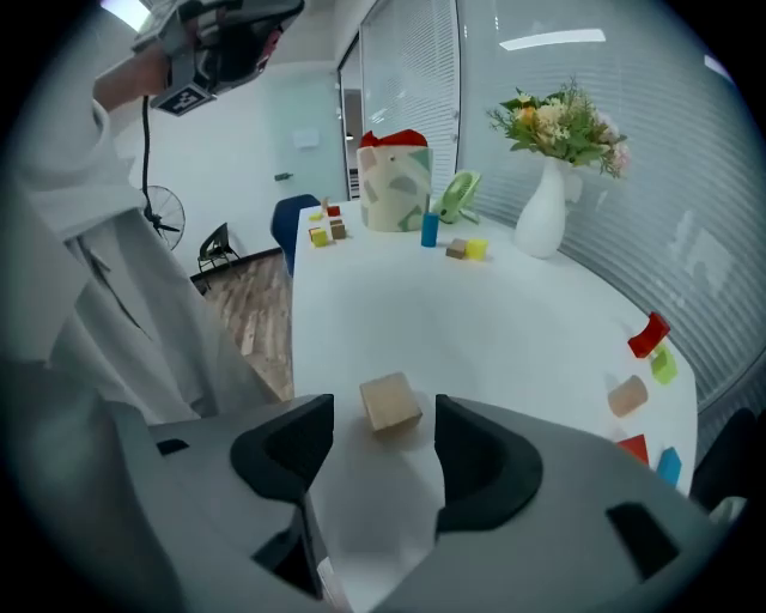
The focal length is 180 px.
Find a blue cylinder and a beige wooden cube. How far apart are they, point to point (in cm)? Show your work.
Blue cylinder: at (430, 231), depth ≈ 31.3 cm
Beige wooden cube: at (391, 402), depth ≈ 9.7 cm
Gap in the image plane ≈ 21.1 cm
Depth gap = 31.3 − 9.7 = 21.6 cm
Total distance = √(gap in the image plane² + depth gap²) = √(21.1² + 21.6²) = 30.2 cm
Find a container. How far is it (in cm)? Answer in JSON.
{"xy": [391, 184], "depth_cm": 33.3}
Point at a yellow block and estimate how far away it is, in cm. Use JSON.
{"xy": [475, 249], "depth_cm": 28.2}
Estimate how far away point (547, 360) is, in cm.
13.6
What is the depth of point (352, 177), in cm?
215.1
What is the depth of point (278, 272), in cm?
198.2
